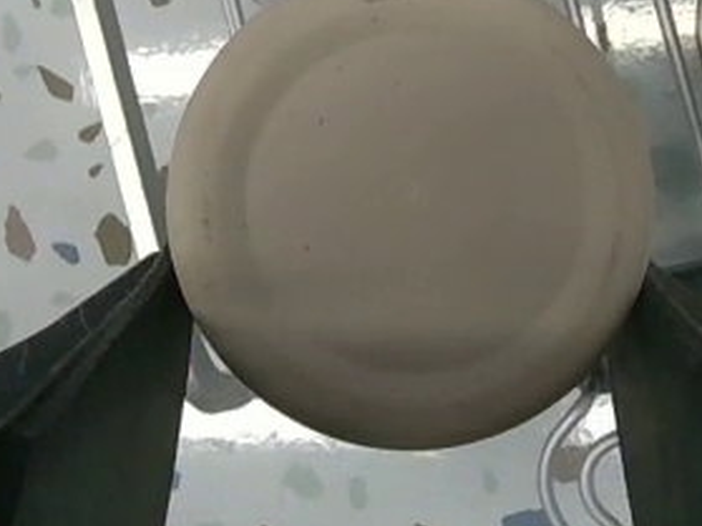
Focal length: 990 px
> What's the depth to the point at 245,39?
About 4.7 inches.
> which of the point at 293,446 and the point at 645,8 does the camera see from farther away
The point at 293,446.
> For this image, is the camera closer to the point at 252,225 or not, when compared with the point at 6,174?
Yes.
> How far is the point at 280,127 from where the picture was taken?
About 4.6 inches.
> In this picture, how far from the camera is the point at 680,441?
About 4.2 inches.
> How distant is the point at 280,127 from the point at 293,446?
About 9.8 inches.
